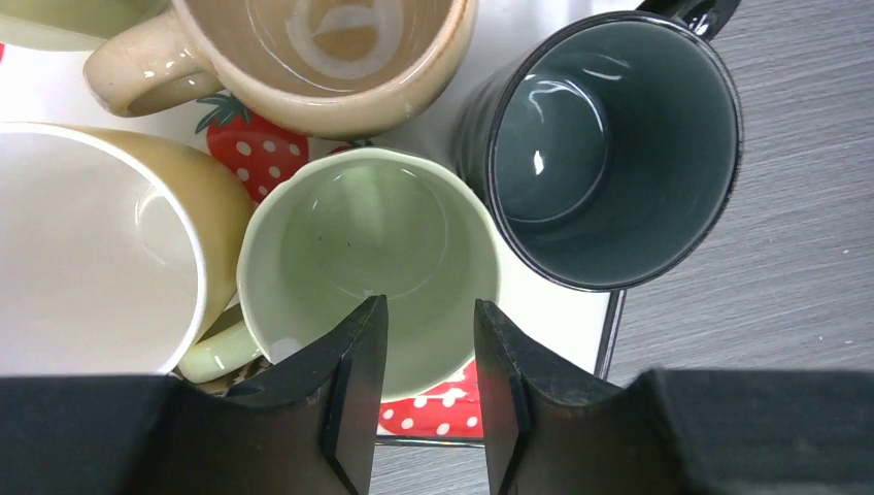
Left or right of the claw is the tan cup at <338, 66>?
Should be left.
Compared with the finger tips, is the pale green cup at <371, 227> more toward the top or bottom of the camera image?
The pale green cup at <371, 227> is closer to the top edge than the finger tips.
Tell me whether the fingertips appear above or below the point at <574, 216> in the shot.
The fingertips appear below the point at <574, 216> in the shot.
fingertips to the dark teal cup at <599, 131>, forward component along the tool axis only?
104 millimeters more.
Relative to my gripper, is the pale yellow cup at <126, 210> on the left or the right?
Should be left.
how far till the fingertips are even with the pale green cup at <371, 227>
Around 58 millimeters forward.
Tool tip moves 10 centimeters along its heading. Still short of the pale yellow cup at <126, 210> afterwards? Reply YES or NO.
NO
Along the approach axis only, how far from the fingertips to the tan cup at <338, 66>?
114 millimeters ahead.
